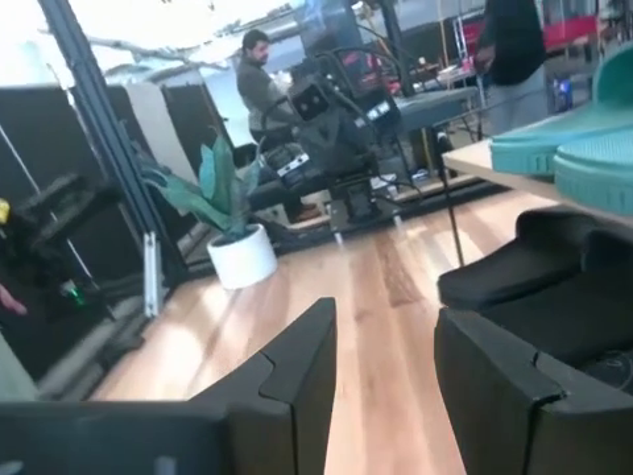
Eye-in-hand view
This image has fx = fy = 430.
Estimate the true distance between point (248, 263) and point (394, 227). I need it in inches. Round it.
approx. 10 in
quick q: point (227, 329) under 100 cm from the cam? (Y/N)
Y
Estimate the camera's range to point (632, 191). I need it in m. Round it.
approx. 0.17 m
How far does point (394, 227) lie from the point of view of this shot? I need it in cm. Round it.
approx. 72 cm
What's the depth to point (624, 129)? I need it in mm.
approx. 223 mm
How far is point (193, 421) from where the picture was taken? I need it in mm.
approx. 36 mm
